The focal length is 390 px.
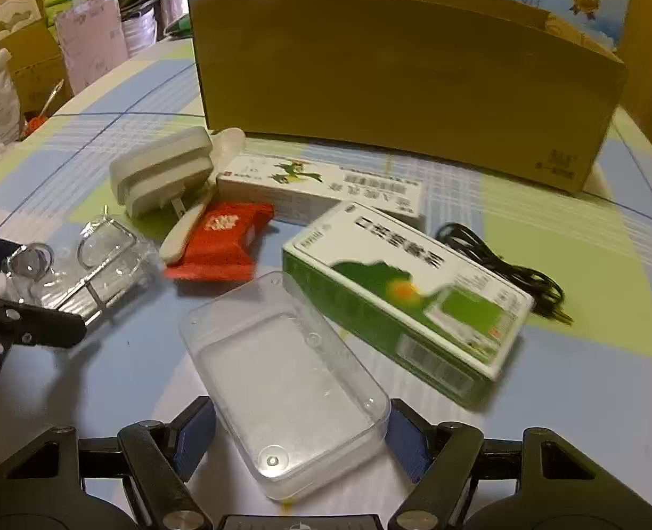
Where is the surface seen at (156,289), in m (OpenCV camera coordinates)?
(-0.094, 0.012, 0.208)

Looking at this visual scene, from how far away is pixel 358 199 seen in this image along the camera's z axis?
229mm

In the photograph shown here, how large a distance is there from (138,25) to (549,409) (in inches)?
64.66

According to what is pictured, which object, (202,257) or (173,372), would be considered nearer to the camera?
(173,372)

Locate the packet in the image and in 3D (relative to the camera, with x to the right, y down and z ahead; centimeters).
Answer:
(88, 272), at (-12.4, 0.1, 18.2)

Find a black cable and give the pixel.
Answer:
(514, 272)

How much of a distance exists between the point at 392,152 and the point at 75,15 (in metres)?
1.169

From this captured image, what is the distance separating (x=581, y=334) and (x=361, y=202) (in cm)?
15.4

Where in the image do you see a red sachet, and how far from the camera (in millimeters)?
(226, 240), 203 millimeters

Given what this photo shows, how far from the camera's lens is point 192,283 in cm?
21.1

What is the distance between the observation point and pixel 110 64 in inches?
43.77

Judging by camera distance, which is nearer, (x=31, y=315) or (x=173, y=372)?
(x=31, y=315)

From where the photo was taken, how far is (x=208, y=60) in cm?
28.3

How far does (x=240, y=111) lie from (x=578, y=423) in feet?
1.076

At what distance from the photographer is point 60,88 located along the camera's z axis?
91.1 cm

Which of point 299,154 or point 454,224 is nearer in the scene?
point 454,224

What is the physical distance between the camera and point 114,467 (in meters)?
0.075

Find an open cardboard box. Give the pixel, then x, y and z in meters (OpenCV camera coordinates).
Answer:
(407, 75), at (0.061, -0.139, 0.265)

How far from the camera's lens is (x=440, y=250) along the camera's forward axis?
7.64 inches

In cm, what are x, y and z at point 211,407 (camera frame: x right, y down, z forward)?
(-3.8, 4.7, 12.2)

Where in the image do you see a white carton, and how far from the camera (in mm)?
(322, 190), 233 mm

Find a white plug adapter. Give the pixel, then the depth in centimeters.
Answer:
(162, 174), 21.1 centimeters

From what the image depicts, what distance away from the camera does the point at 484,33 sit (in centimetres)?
22.6
